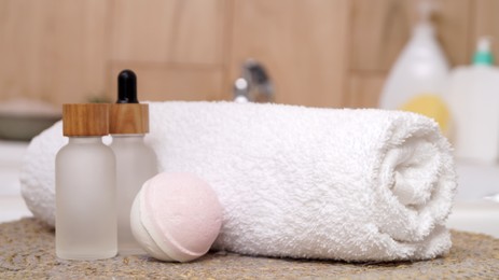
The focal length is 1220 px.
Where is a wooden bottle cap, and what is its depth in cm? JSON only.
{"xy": [85, 120], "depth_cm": 67.3}
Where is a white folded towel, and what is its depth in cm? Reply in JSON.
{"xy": [296, 177], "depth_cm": 67.8}
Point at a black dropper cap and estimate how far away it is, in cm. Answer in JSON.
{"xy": [127, 87], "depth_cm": 70.6}
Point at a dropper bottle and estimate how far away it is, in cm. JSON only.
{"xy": [128, 154], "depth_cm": 71.1}
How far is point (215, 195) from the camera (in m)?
0.695
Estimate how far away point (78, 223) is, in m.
0.685
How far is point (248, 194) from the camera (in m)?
0.692
